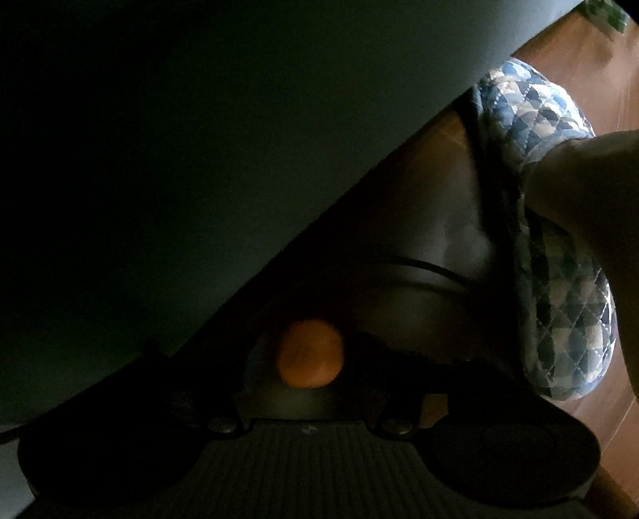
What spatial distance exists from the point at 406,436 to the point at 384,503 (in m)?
0.021

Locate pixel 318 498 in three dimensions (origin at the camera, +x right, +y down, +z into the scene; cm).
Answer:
(0.1, 4.0, 4.0)

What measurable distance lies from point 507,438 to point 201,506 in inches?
2.49

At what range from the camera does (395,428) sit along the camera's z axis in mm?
60

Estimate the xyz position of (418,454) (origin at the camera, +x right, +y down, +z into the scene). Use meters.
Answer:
(0.022, 0.039, 0.050)

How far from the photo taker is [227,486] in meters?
0.041

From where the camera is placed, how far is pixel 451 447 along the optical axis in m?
0.049

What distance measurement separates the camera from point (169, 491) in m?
0.037

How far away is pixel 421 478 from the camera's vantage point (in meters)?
0.043

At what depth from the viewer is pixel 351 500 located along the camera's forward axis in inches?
1.56

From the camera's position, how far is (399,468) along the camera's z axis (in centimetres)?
4.7

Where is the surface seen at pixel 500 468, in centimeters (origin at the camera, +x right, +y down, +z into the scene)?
(3.7, 4.0, 3.9)

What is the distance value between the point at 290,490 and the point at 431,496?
1.00 inches

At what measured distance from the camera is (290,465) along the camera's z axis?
0.157 feet

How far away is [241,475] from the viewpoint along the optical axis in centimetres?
4.4

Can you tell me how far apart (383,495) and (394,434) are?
19 millimetres

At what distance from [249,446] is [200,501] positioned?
0.056ft
